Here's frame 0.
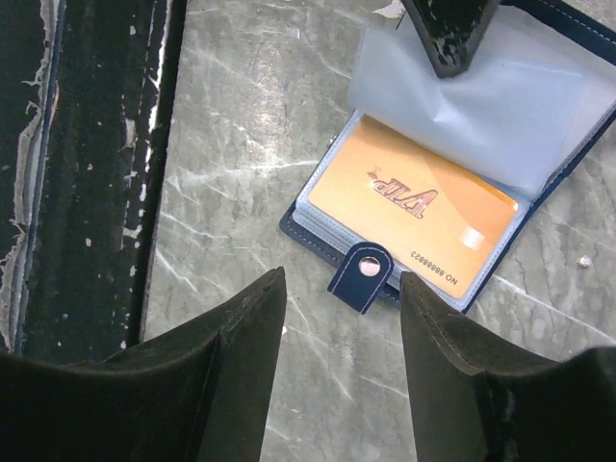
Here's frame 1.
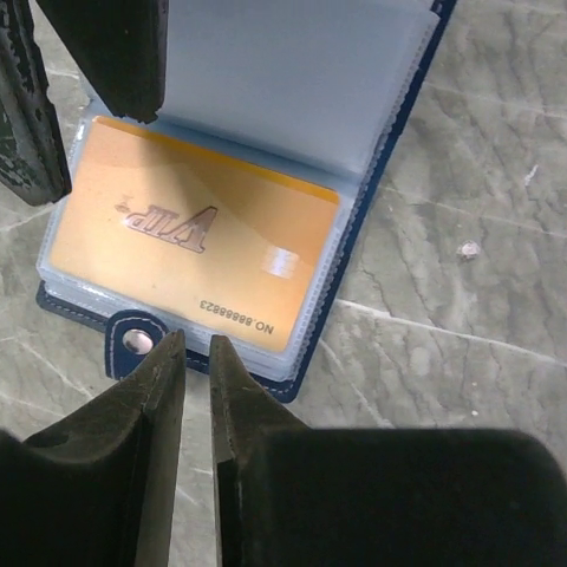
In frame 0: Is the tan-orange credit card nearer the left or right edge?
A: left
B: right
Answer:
B: right
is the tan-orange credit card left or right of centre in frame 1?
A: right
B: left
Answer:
B: left
